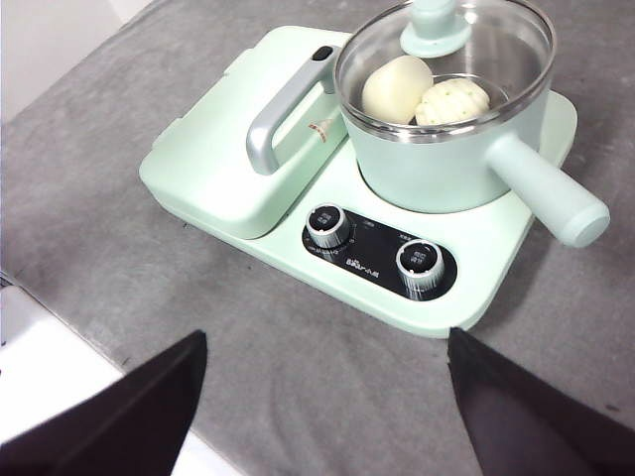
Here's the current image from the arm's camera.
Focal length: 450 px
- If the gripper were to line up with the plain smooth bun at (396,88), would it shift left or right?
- Right
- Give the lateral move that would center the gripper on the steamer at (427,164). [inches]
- Right: 2.8 in
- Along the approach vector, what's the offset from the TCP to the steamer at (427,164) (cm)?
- About 20.5 cm
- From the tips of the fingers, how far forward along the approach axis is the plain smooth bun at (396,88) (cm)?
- About 27.2 cm
